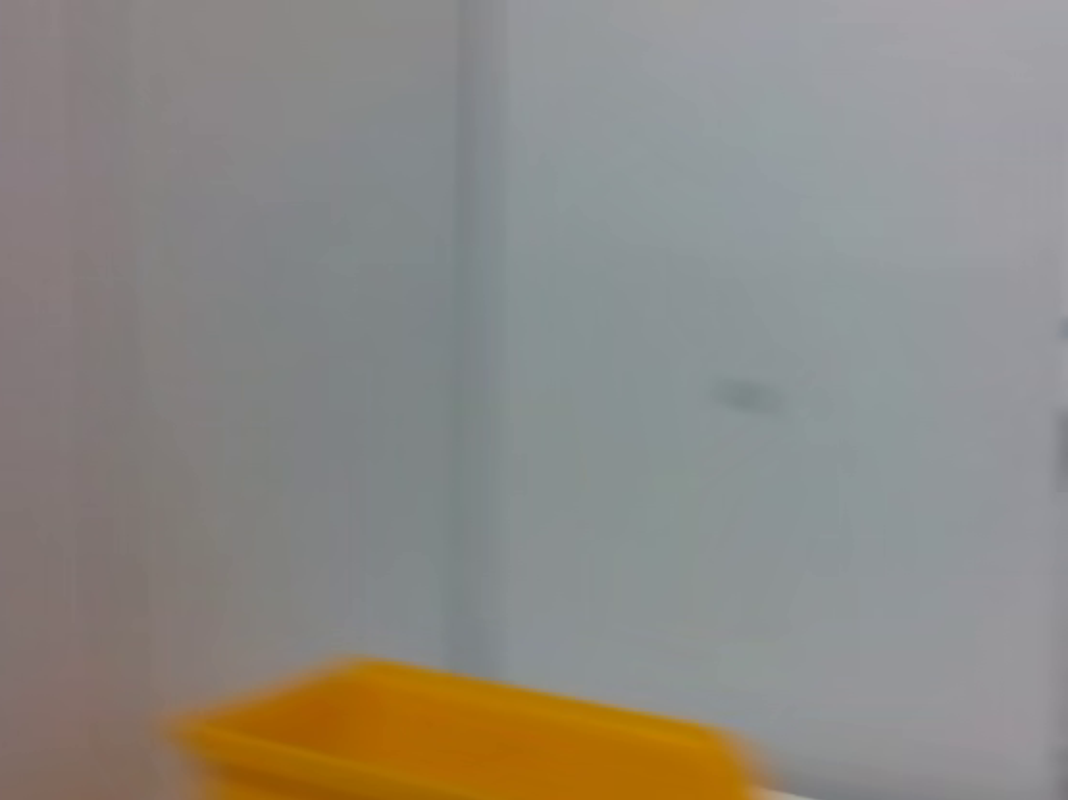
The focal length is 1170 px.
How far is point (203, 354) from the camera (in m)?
0.557
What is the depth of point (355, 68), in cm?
66.7
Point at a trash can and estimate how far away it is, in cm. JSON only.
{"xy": [472, 770], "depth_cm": 53.3}
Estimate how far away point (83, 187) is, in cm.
47.9
